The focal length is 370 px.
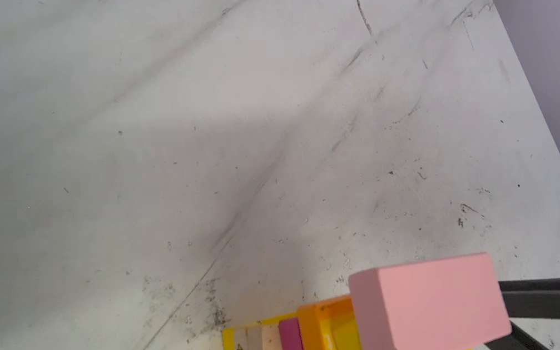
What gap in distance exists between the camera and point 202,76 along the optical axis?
9.81 inches

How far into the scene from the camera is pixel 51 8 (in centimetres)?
21.7

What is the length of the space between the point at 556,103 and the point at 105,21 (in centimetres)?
56.3

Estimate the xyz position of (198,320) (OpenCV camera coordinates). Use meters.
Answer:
(-0.043, 0.073, 0.195)

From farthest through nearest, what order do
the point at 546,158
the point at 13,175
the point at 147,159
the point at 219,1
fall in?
the point at 546,158 → the point at 219,1 → the point at 147,159 → the point at 13,175

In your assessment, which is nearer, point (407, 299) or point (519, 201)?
point (407, 299)

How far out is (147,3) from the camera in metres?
0.248

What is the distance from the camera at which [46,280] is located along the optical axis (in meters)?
0.170

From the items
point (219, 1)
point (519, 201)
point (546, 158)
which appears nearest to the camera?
point (219, 1)

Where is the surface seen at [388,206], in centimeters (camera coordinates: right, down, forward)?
(8.5, 2.4, 29.1)

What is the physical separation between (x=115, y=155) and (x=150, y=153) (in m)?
0.018

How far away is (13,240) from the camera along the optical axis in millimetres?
170

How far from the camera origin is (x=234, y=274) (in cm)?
21.2

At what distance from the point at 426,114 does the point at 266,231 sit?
21.1 centimetres

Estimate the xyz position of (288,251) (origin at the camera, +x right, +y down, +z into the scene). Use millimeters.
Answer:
(6, 46, 234)

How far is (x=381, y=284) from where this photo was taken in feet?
0.363

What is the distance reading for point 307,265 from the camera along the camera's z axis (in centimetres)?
23.8

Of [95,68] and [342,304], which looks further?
[95,68]

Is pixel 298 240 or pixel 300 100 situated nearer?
pixel 298 240

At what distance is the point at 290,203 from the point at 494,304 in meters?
0.139

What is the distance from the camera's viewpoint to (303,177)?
26.0 cm

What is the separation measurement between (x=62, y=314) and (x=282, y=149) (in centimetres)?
15.5

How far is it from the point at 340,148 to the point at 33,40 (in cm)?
19.7
